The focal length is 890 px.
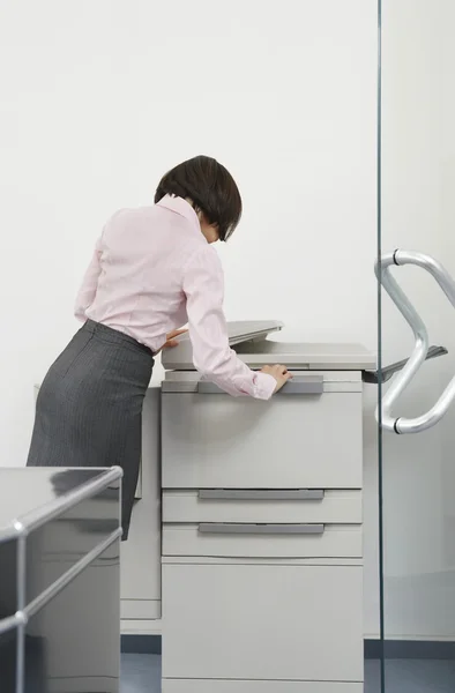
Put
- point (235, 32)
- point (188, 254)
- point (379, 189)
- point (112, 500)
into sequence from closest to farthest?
point (112, 500) < point (379, 189) < point (188, 254) < point (235, 32)

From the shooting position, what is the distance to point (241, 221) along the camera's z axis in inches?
109

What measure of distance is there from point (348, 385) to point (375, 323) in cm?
67

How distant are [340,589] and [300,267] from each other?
1.05m

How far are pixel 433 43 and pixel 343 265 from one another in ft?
4.04

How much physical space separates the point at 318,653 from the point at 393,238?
41.5 inches

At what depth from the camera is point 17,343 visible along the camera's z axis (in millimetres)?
2809

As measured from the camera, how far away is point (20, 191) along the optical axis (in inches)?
111

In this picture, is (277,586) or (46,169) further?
(46,169)

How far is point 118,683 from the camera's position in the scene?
1.09m

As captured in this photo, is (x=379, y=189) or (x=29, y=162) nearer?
(x=379, y=189)

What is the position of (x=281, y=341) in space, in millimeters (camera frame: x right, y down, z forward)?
(167, -16, 2766)

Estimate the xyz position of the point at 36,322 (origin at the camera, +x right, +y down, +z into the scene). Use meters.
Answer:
(-0.60, -0.07, 2.81)

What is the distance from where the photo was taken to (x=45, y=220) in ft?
9.18

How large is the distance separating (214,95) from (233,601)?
1.53 m

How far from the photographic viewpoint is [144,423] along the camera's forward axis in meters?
2.17

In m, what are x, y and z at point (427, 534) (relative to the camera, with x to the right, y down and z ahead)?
(0.35, 0.32, 1.54)

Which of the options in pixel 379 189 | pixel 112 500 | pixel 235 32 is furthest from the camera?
pixel 235 32

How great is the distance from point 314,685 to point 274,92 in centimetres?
170

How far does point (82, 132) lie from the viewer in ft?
9.14

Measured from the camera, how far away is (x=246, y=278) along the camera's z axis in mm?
2762

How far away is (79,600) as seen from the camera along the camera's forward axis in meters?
0.89

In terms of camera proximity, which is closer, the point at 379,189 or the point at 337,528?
the point at 379,189
